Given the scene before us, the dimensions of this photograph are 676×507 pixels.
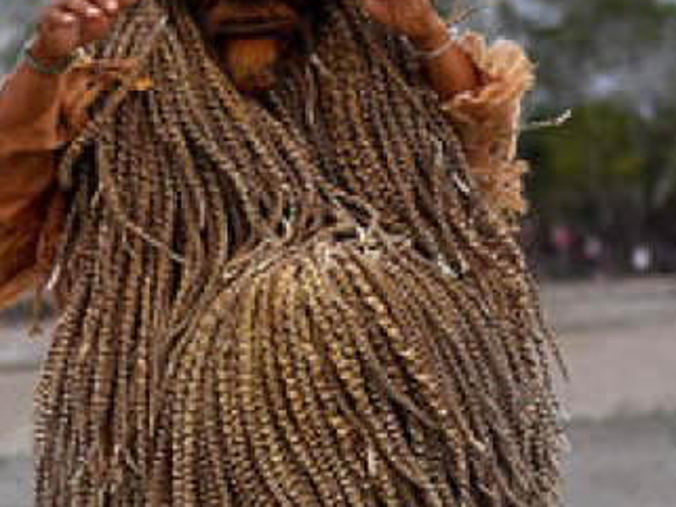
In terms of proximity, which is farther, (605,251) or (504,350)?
(605,251)

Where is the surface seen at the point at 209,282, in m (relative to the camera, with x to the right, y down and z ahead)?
(-0.26, 0.06, 4.55)

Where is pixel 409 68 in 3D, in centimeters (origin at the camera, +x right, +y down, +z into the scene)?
(15, -40, 489)

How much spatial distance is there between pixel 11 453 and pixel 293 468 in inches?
448

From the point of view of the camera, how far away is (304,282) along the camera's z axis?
430 cm

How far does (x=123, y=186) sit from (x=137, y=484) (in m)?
0.63

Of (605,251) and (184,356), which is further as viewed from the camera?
(605,251)

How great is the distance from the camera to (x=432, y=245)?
4691 mm

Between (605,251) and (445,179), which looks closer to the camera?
(445,179)

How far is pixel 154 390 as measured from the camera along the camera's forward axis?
4.42m

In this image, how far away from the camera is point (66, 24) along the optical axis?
441 cm

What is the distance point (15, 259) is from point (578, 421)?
36.1 ft

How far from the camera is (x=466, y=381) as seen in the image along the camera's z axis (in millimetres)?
4433

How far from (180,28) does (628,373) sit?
50.7ft

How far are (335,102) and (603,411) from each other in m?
11.8

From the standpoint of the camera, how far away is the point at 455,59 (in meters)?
4.85

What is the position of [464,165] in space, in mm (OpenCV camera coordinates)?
(268, -188, 4860)

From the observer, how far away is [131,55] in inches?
187

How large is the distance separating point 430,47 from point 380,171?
0.29 metres

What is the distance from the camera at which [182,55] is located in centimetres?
479

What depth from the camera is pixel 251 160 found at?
4689 mm
